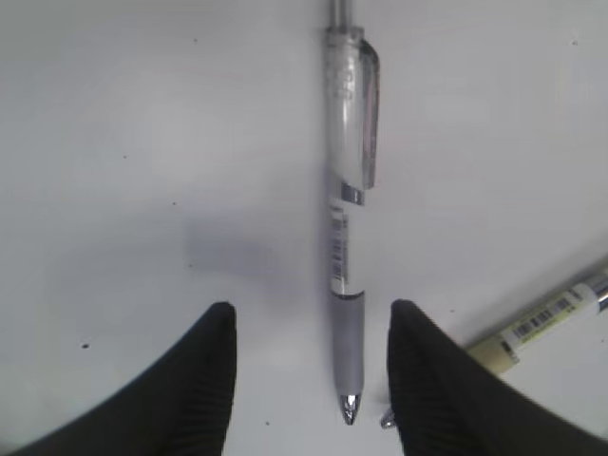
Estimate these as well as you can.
**Question:** Quick one: fingertip distance to the grey pen at pixel x=351, y=61? Tell me briefly.
**Answer:** About 0.078 metres.

